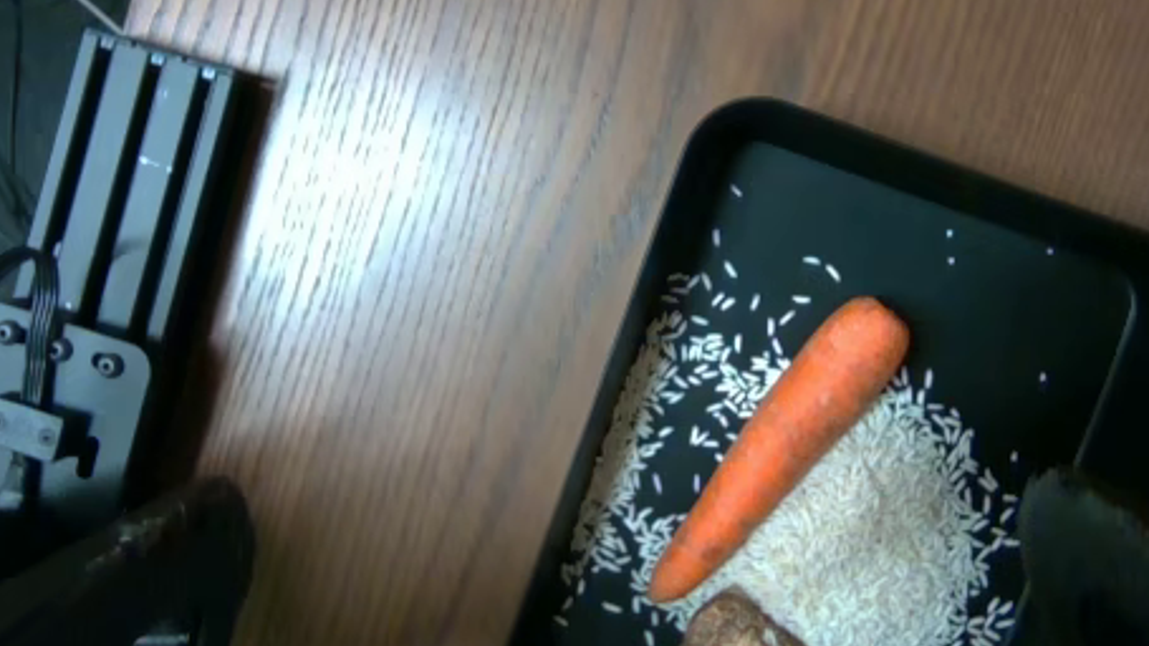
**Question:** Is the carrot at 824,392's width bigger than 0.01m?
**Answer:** Yes.

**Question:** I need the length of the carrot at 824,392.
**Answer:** My estimate is 13.7cm.

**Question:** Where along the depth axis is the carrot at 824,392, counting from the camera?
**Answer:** I'd estimate 28.0cm.

